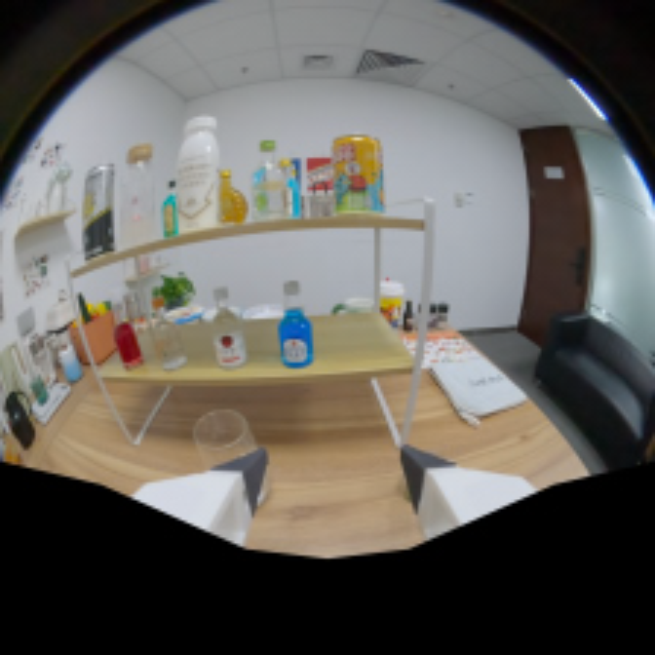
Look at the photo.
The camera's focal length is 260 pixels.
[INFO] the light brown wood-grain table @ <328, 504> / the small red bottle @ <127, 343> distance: 0.36m
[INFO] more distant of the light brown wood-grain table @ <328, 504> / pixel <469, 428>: pixel <469, 428>
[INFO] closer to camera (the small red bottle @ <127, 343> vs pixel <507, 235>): the small red bottle @ <127, 343>
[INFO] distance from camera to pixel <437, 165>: 1.76m
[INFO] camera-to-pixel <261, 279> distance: 2.04m
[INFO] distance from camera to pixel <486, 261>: 2.14m
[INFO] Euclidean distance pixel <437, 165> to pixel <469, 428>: 2.26m
